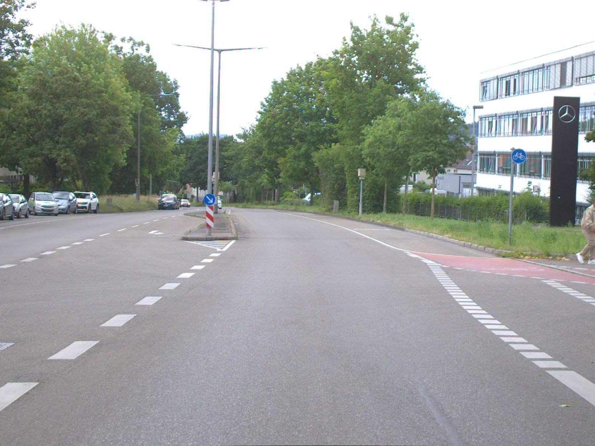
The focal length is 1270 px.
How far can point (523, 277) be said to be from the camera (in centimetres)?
2497

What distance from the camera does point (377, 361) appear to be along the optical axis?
11.7 m

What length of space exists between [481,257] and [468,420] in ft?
79.2

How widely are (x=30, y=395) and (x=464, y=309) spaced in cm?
882

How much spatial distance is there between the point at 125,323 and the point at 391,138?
52525 mm

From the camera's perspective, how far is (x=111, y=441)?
25.6 ft

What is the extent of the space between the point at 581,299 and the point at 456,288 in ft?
8.34

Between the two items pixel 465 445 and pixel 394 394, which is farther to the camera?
pixel 394 394

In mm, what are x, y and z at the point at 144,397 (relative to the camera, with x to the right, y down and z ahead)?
(-1138, 1287, 9507)

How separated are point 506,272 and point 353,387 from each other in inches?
659

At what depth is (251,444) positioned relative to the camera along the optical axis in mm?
7725

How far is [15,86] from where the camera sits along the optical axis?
188 feet

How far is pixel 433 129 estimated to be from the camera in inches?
2305

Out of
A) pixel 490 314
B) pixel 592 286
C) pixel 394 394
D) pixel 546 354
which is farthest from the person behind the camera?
pixel 592 286

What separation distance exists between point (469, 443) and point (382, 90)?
237 feet

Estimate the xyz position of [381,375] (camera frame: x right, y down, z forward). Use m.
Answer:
(0.71, 1.28, 10.72)

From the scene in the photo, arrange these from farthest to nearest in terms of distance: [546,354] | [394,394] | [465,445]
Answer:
[546,354], [394,394], [465,445]

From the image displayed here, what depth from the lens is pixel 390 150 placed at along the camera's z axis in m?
67.7

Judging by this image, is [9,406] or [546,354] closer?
[9,406]

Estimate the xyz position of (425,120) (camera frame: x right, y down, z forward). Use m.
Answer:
(6.01, -4.75, 59.70)

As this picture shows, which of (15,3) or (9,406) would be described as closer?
(9,406)

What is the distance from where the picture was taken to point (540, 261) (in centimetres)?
3060

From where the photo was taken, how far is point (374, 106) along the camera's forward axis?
262 ft
